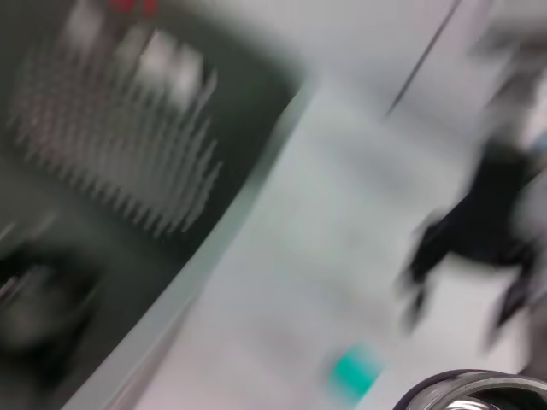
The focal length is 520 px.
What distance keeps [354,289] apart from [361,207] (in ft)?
0.553

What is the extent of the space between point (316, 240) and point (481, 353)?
21.0cm

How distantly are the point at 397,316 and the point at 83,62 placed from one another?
38.4cm

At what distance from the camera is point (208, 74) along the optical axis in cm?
34.9

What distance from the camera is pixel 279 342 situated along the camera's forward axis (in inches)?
17.84

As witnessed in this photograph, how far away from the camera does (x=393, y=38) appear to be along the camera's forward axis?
789 mm

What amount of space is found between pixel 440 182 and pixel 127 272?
59.7 centimetres

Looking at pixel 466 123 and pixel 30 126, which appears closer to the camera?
pixel 30 126

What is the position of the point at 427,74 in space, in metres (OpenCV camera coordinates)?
(0.242, -0.203, 0.796)

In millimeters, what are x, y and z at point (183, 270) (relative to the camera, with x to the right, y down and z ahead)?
(-38, 28, 236)

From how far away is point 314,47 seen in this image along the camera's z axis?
2.721ft

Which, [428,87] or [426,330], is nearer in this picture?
[426,330]

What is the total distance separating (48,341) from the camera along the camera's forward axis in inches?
13.96

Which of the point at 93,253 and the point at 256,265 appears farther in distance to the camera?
the point at 256,265

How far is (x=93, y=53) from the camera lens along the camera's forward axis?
368 millimetres

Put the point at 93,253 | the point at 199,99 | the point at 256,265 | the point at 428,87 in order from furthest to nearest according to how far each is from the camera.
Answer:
1. the point at 428,87
2. the point at 256,265
3. the point at 93,253
4. the point at 199,99

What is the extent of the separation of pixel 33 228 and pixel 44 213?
0.060 ft

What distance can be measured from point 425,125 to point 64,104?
23.58 inches

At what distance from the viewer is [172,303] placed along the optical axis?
0.219 m

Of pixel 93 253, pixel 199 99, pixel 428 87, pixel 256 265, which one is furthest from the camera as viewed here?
pixel 428 87

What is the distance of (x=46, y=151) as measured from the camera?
0.408 meters

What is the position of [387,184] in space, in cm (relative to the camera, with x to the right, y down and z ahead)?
(17.7, -3.6, 77.3)

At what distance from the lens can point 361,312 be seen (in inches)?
20.77
